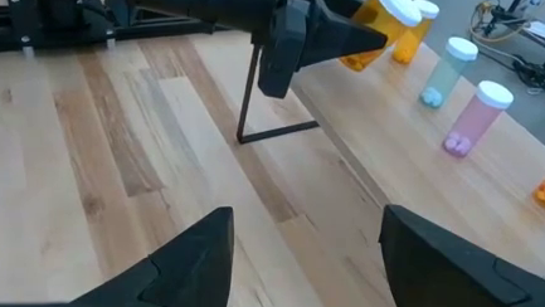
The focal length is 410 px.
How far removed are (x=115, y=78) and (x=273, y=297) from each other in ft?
1.179

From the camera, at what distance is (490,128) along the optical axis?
1.253 ft

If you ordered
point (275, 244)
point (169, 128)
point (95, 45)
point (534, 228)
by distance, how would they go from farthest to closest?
1. point (95, 45)
2. point (169, 128)
3. point (275, 244)
4. point (534, 228)

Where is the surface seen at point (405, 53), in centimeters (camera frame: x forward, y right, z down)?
(42.4, 13.9, -10.4)

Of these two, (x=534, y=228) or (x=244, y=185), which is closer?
(x=534, y=228)

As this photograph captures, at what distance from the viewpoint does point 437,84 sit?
37.5cm

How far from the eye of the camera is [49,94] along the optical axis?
50.1 centimetres

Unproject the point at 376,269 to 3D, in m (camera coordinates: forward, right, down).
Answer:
(0.422, 0.108, 0.121)

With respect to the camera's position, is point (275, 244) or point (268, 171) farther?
point (268, 171)

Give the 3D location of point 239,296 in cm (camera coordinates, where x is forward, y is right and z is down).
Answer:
(37.2, -3.0, 13.1)

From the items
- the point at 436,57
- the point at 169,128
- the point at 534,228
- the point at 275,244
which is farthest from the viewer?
the point at 169,128

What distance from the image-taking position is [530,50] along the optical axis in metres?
2.858

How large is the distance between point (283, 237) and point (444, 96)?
21.1cm

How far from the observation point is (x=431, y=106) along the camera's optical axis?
0.386 m

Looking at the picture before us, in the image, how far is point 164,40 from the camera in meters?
0.629

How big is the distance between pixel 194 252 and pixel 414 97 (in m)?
0.357

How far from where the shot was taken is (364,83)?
0.388 m

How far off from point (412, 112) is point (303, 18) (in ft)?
0.513

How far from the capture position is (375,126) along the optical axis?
0.347 metres

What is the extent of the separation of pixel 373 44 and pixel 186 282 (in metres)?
0.308

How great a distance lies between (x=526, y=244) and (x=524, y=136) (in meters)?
0.140

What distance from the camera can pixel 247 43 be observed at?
0.672 metres

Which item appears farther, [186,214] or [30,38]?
[30,38]
